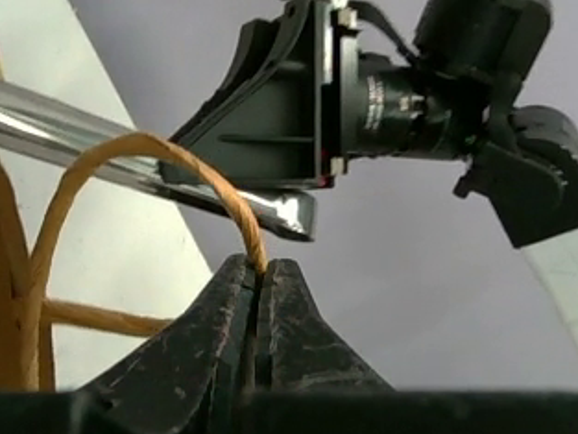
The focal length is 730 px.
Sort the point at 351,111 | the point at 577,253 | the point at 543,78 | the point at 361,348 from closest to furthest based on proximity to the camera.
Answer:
the point at 351,111
the point at 577,253
the point at 543,78
the point at 361,348

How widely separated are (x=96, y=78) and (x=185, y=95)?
0.336ft

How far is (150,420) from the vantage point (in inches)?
2.75

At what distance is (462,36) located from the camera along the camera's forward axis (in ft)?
1.33

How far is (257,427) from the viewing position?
0.04m

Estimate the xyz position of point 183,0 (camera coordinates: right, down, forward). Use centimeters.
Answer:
(-10.3, -21.3, 70.5)

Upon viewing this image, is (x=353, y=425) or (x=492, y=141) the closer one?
(x=353, y=425)

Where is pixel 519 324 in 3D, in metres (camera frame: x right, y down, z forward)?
(0.260, 0.120, 0.818)

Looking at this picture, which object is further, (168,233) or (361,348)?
(361,348)

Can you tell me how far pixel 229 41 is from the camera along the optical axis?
71.8 cm

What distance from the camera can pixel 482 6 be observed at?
0.40 meters

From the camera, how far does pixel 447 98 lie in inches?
16.88

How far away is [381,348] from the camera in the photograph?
897 mm

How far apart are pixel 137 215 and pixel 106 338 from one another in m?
0.13

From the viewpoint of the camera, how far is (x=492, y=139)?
1.367 feet

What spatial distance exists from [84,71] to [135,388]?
0.64 meters

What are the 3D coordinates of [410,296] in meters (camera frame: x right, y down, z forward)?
(0.141, 0.091, 0.841)

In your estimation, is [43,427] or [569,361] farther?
[569,361]

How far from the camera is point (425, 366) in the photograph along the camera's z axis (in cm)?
89.2

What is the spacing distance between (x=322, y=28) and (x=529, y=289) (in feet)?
1.68

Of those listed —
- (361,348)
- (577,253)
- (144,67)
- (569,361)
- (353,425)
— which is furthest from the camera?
(361,348)

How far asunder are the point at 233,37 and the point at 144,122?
15.1cm

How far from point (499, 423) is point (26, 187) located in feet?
1.95
